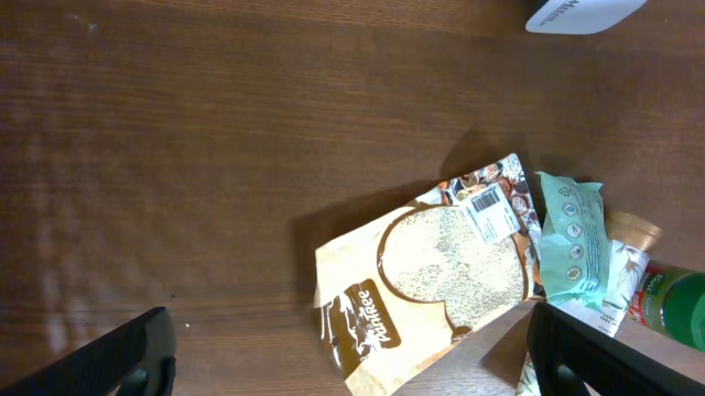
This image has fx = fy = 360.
Is a small rightward camera yaw a good way to centre the green lid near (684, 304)? yes
Gust hitting the green lid on its centre-facing side: would it move left or right in the photo? right
